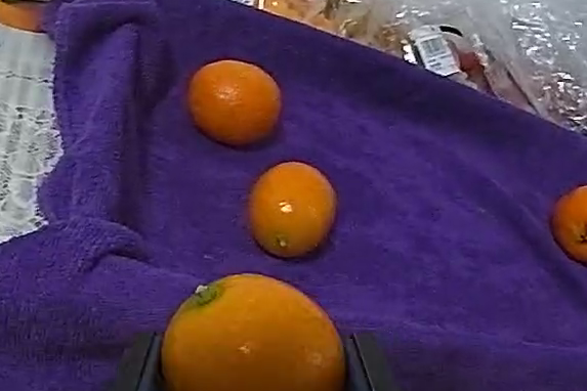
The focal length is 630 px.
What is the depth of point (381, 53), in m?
0.347
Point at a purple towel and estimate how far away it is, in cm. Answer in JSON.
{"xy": [442, 257], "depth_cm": 26.9}
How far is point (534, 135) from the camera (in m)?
0.375
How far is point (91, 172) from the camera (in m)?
0.180
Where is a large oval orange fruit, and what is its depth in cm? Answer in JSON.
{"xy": [293, 202], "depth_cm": 21.8}
